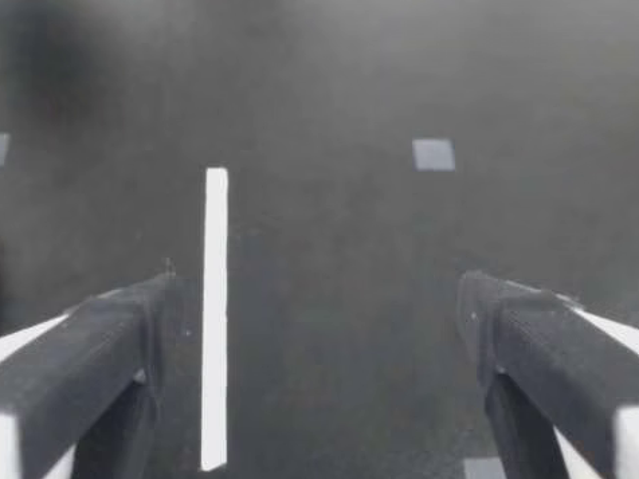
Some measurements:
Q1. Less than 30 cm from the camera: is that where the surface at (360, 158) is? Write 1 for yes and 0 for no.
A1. 0

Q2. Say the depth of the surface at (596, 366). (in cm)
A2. 7.9

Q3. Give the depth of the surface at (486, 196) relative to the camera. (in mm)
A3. 409

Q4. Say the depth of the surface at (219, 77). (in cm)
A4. 43.6

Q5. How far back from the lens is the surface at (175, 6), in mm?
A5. 462

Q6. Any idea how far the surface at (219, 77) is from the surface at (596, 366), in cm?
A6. 37.7

